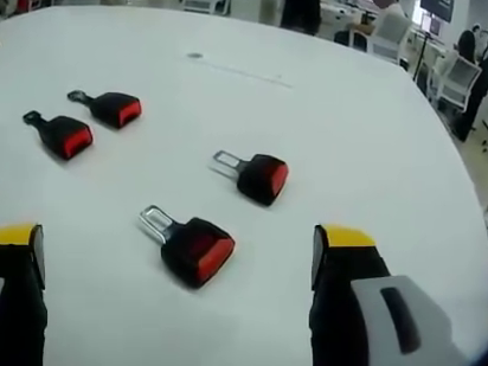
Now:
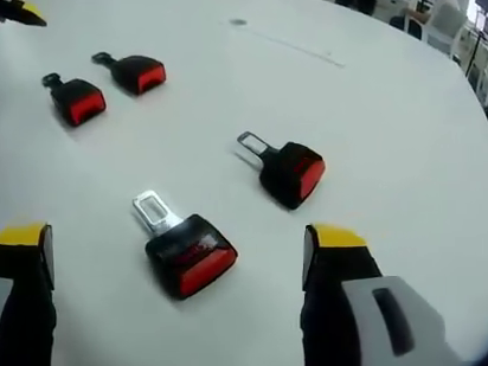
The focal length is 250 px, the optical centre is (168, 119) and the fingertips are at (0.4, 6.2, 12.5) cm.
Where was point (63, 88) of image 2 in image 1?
[48, 125]
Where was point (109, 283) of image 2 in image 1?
[133, 286]
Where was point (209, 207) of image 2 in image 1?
[200, 213]
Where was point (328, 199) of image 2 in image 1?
[297, 196]
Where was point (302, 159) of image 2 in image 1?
[270, 166]
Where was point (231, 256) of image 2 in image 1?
[231, 245]
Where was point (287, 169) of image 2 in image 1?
[259, 176]
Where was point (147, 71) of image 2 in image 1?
[125, 106]
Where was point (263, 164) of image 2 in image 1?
[238, 174]
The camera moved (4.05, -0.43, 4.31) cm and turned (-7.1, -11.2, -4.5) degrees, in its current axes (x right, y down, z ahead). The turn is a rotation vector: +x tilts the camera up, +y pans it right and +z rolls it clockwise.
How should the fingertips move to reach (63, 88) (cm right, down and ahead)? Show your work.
Same point in image 1: (48, 125)
Lens distortion: noticeable, but triangulation still works here
Without the rotation = (48, 125) rotated by (7.1, 11.2, 4.5) degrees = (104, 88)
Shift in x = 104 - 63 = 41 px
Pixels from centre = 104 - 168 = -64 px
Depth = (focal length * move right - pixels from centre * move ahead) / shift = (250 * 4.05 - (-64) * 4.31) / 41 = (1012.5 - (-275.84)) / 41 = 1288.34 / 41 = 31.4 cm
Right of the camera: about -14.2 cm
Down from the camera: about -4.3 cm
Offset = (right, down, depth) - fingertips = (-14.2, -4.3, 31.4) - (0.4, 6.2, 12.5) = (-14.6, -10.5, 18.9) cm
Would closing now pinch that exact spot? no
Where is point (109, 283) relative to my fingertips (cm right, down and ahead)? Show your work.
Same point in image 1: (133, 286)
Lens distortion: noticeable, but triangulation still works here
Without the rotation = (133, 286) rotated by (7.1, 11.2, 4.5) degrees = (172, 242)
Shift in x = 172 - 109 = 63 px
Pixels from centre = 172 - 168 = 4 px
Depth = (focal length * move right - pixels from centre * move ahead) / shift = (250 * 4.05 - 4 * 4.31) / 63 = (1012.5 - 17.24) / 63 = 995.26 / 63 = 15.8 cm
Right of the camera: about -4.5 cm
Down from the camera: about 12.6 cm
Offset = (right, down, depth) - fingertips = (-4.5, 12.6, 15.8) - (0.4, 6.2, 12.5) = (-4.9, 6.4, 3.3) cm
Would closing now pinch that exact spot? no
